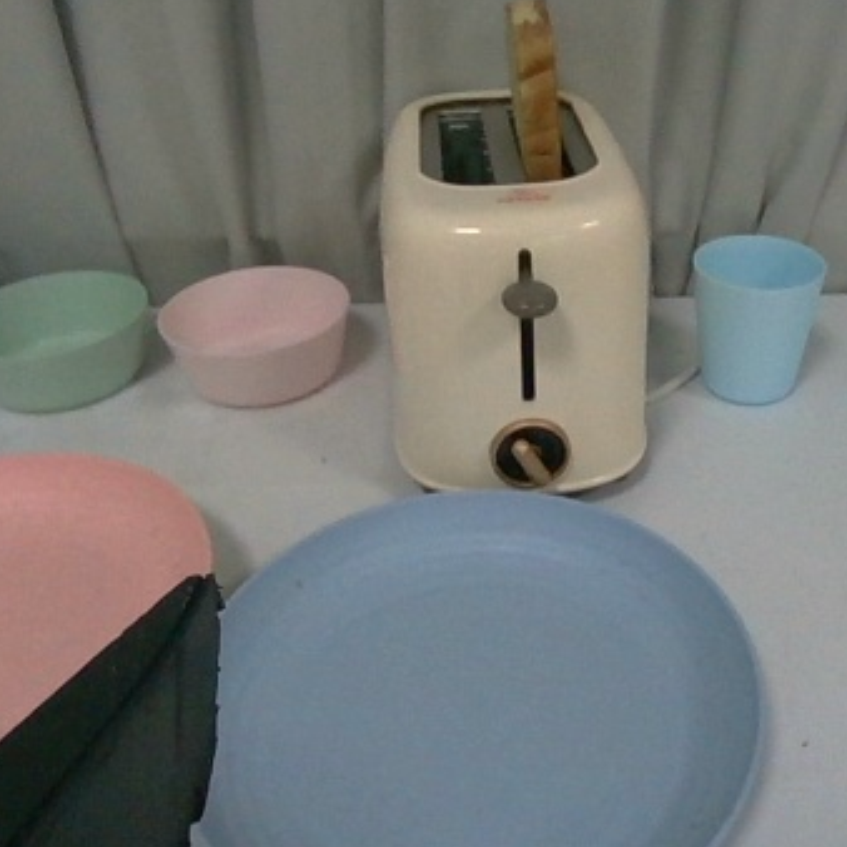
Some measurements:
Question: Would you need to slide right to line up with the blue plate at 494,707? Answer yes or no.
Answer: no

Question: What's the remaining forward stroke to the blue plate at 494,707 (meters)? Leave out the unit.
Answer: 0.205

